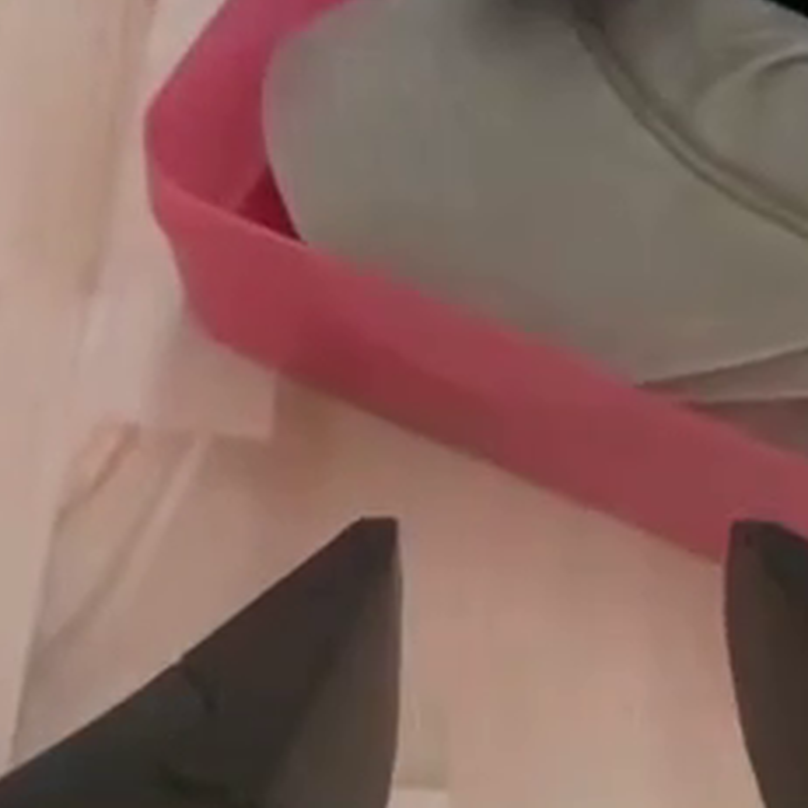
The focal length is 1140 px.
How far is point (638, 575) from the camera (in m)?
0.284
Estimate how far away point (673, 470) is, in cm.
25.1
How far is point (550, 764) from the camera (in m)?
0.258
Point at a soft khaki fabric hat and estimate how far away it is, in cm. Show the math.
Location: (620, 159)
Opposite edges: (631, 379), (770, 5)
Size in the image = √((770 − 631)² + (379 − 5)²) = 399 px
Physical size ≈ 7.9 cm
Depth = focal length × physical size / size in the image = 1140 × 7.9 / 399 = 22.6 cm
